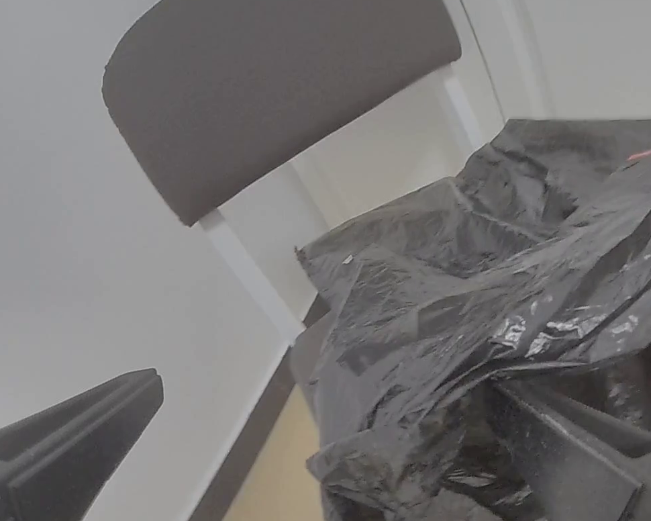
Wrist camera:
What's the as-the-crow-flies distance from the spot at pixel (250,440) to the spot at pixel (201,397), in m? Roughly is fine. 0.19
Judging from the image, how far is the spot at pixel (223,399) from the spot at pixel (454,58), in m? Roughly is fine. 0.79
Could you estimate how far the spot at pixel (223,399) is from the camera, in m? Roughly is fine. 0.76
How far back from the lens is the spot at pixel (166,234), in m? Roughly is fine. 0.65
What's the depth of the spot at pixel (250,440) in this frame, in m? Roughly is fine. 0.80
